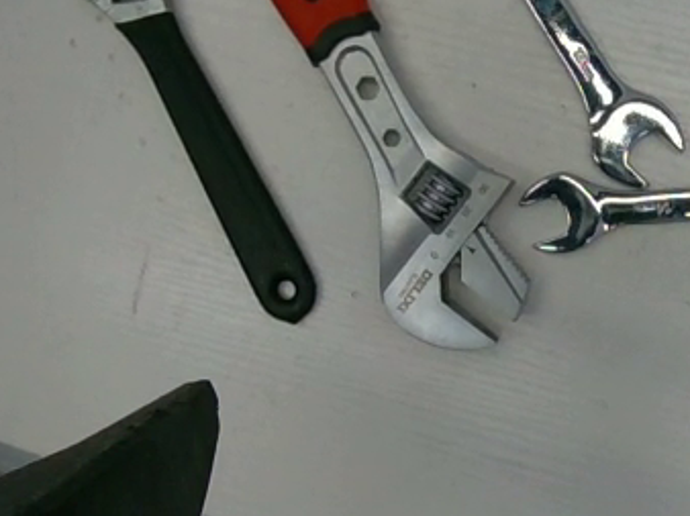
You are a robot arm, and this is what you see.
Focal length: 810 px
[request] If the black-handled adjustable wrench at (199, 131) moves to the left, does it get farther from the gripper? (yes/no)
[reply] Yes.
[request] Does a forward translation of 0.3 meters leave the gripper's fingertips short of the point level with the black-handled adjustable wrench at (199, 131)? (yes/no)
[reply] No.
